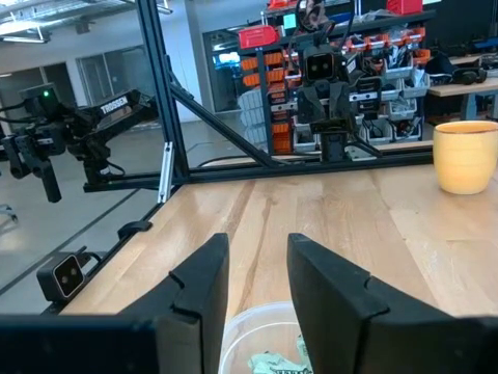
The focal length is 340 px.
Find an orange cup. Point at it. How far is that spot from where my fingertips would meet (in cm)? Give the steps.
Where the fingertips would meet: at (257, 246), depth: about 10.9 cm
Orange cup: at (467, 139), depth: about 48.9 cm
Ahead = object depth - fingertip depth = 48.9 - 10.9 = 38.0 cm
Right of the fingertips: about 34.7 cm
Down from the fingertips: about -9.2 cm
Straight-line distance = sqrt(ahead^2 + right^2 + down^2) = sqrt(38.0^2 + 34.7^2 + (-9.2)^2) = 52.3 cm
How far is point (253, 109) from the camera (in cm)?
293.5
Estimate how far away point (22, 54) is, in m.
5.19
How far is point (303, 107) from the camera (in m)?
0.56
